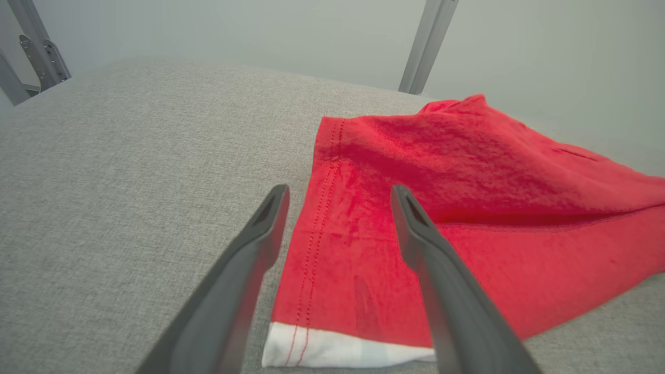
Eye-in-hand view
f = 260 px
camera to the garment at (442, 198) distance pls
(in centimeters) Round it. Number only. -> 16
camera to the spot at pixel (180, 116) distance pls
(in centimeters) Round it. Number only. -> 25
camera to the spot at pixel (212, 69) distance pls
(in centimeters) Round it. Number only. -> 34
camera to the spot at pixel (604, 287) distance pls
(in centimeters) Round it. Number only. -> 15
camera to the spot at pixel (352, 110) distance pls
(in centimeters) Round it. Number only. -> 30
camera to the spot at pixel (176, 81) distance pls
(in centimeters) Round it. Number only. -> 30
